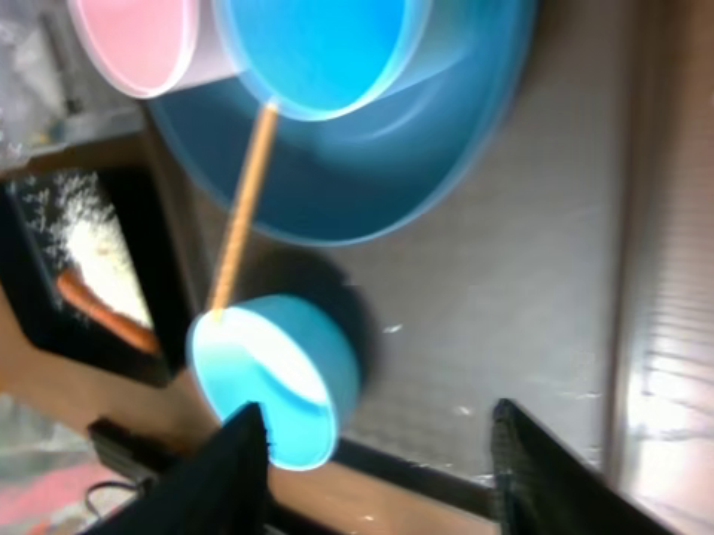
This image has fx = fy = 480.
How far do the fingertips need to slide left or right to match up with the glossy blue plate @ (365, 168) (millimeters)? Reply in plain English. My estimate is 3 mm to the left.
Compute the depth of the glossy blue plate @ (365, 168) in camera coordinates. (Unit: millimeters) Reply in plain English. It's roughly 249 mm from the lens.
